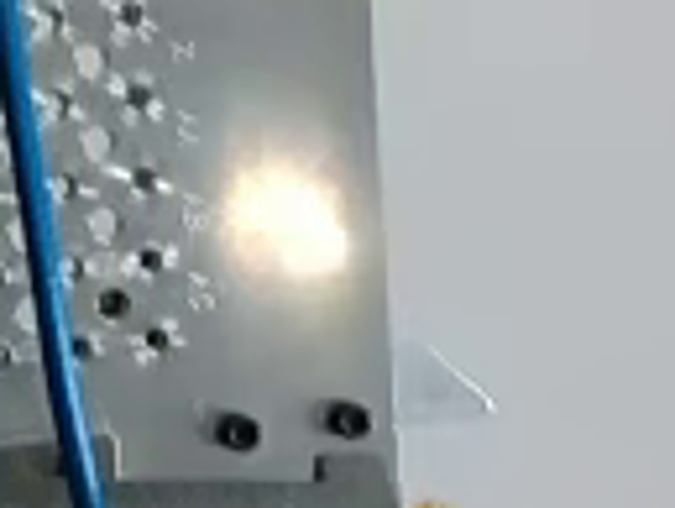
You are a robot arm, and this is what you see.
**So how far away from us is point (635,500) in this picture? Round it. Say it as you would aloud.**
Forty-nine centimetres

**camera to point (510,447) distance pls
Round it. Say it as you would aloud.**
Forty-seven centimetres

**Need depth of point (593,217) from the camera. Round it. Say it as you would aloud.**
Forty-eight centimetres

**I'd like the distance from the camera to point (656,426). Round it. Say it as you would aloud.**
Forty-nine centimetres

